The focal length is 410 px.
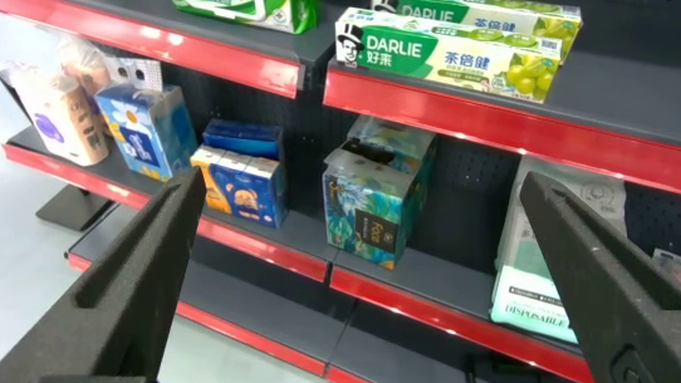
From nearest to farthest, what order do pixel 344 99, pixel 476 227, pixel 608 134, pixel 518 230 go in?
pixel 608 134 < pixel 344 99 < pixel 518 230 < pixel 476 227

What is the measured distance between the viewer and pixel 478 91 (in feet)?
1.318

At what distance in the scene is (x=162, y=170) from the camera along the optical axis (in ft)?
2.462

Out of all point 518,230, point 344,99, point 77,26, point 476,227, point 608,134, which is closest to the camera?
point 608,134

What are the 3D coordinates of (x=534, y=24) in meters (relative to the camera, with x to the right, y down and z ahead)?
(0.192, -0.165, 0.416)

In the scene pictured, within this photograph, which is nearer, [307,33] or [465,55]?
[465,55]

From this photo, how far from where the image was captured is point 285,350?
0.893 m

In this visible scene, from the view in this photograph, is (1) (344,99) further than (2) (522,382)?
No

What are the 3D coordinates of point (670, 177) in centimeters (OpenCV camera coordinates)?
(28.6, -1.2, 36.2)

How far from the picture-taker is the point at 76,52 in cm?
71.8

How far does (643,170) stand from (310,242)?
0.478 m

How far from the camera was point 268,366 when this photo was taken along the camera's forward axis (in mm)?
994

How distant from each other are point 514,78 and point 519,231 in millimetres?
315

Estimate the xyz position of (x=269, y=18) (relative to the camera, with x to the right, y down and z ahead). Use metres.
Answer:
(-0.079, -0.191, 0.462)

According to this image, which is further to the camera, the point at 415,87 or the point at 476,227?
the point at 476,227

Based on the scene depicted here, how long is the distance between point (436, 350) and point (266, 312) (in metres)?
0.387

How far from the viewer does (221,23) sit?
0.484 m

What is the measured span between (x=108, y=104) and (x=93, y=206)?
646mm

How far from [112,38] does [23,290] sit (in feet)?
2.943

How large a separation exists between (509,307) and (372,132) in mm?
331

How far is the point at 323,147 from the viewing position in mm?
853

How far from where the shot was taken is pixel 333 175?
0.590 m

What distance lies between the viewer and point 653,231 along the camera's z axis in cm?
72.2
